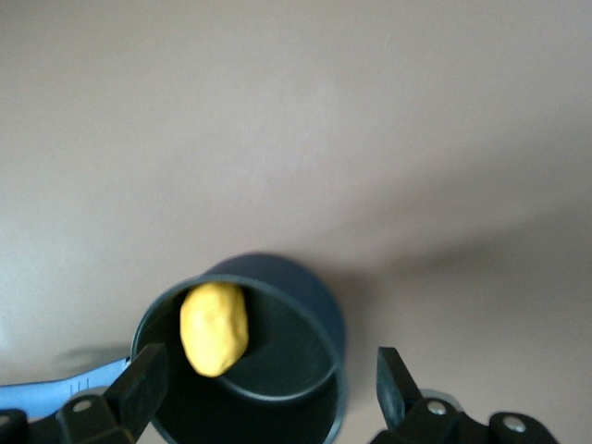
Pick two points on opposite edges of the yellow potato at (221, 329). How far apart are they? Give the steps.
Actual span: about 5.7 cm
Edge pixels: (180, 329), (247, 329)
Span in pixels = 247 - 180 = 67 px
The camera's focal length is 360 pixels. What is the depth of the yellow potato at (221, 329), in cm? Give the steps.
Depth = focal length * actual span / span in pixels = 360 * 5.7 / 67 = 30.6 cm
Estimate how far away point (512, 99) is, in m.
0.269
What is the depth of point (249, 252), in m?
0.337
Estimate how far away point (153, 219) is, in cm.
35.1
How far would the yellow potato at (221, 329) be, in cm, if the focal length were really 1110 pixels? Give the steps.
Depth = focal length * actual span / span in pixels = 1110 * 5.7 / 67 = 94.4 cm
